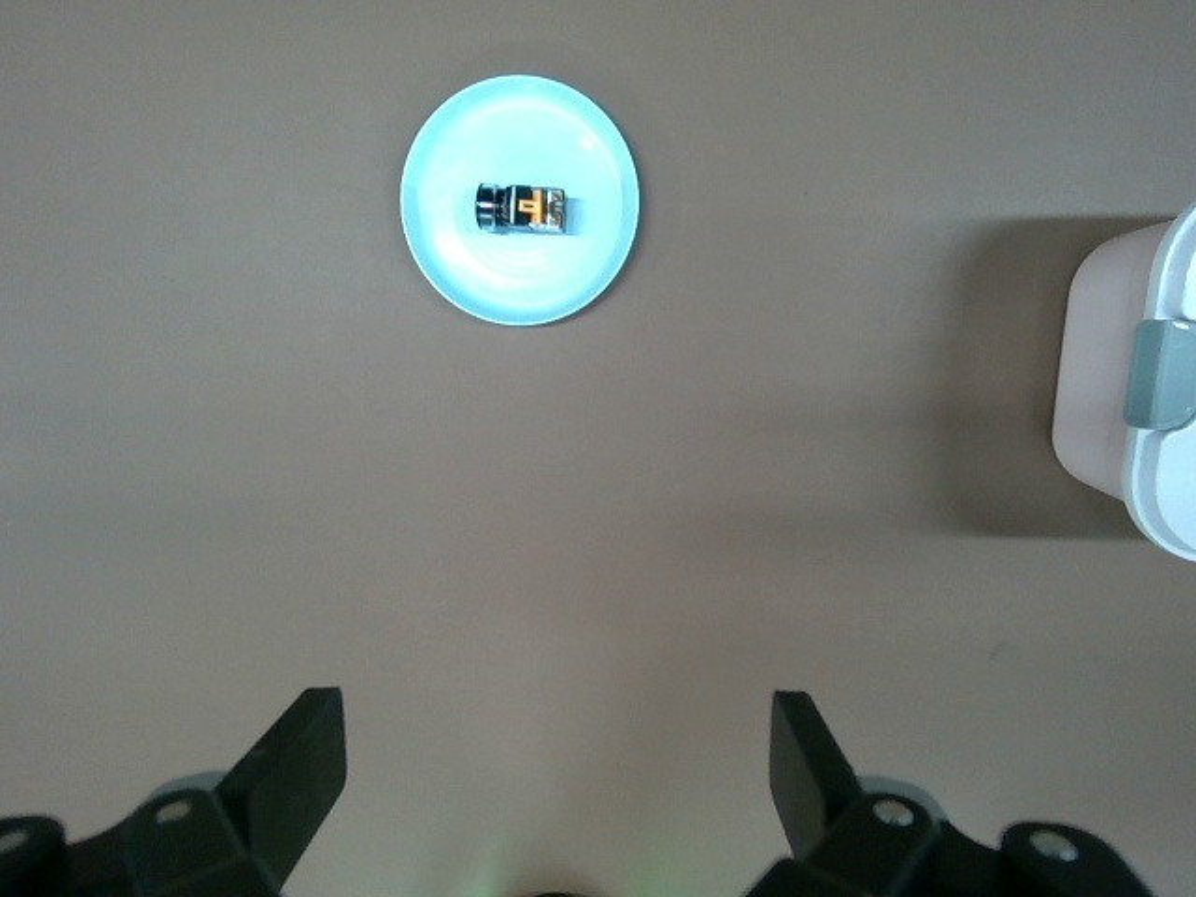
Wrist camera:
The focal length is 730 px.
When the white lid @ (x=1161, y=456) is moved to the light blue plate @ (x=512, y=129), is the motion up or down in the image?
Answer: up
Is the light blue plate @ (x=512, y=129) narrow enough to fit between fingers that open to 7.7 cm?
Answer: no
To bring the light blue plate @ (x=512, y=129) to the white lid, should the robot move it toward the left or the right side of the image?
Answer: right
